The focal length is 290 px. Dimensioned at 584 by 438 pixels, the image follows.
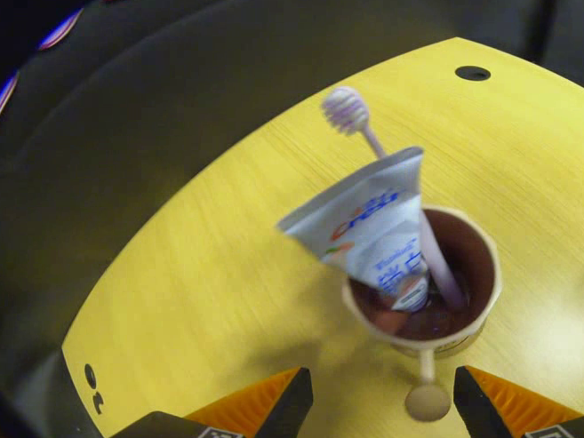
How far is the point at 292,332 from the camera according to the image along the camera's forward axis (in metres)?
0.23

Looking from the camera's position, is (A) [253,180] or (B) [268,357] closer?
(B) [268,357]

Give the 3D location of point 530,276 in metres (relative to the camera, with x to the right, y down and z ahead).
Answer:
(0.188, 0.050, 0.164)

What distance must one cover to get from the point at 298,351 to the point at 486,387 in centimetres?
16.9

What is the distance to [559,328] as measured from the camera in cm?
13.2

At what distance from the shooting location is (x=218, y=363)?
0.25 meters

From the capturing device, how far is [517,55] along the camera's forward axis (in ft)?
1.32

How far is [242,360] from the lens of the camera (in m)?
0.24

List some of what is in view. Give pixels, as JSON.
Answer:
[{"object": "pale lilac toothbrush", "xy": [348, 111]}]

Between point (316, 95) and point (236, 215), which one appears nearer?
point (236, 215)

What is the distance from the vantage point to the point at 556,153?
19.9 cm

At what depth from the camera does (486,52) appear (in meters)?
0.32

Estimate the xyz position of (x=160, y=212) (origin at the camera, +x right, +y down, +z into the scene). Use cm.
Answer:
(-20.1, -1.5, 39.8)

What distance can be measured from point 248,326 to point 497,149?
12.73 inches

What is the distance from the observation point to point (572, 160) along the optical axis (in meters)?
0.19

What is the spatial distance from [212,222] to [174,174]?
3.98 inches

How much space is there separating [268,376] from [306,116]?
13.62 inches

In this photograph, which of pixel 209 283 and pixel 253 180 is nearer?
pixel 209 283
